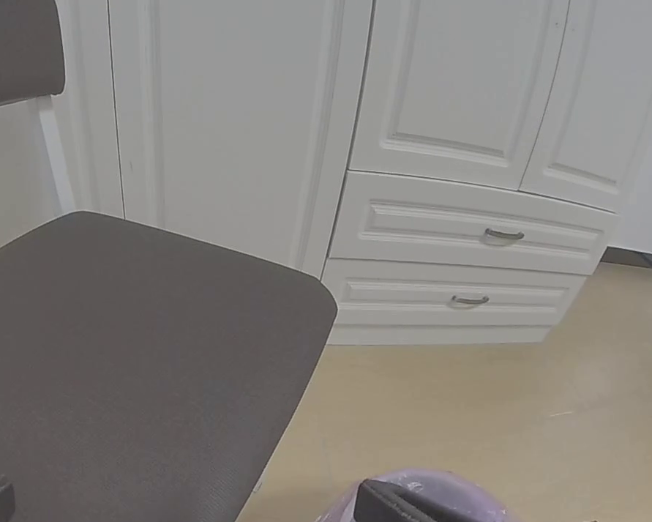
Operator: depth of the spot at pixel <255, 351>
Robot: 0.287 m
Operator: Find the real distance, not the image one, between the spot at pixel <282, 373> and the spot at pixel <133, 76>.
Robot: 0.507 m
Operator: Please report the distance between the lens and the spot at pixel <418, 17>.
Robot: 0.592 m
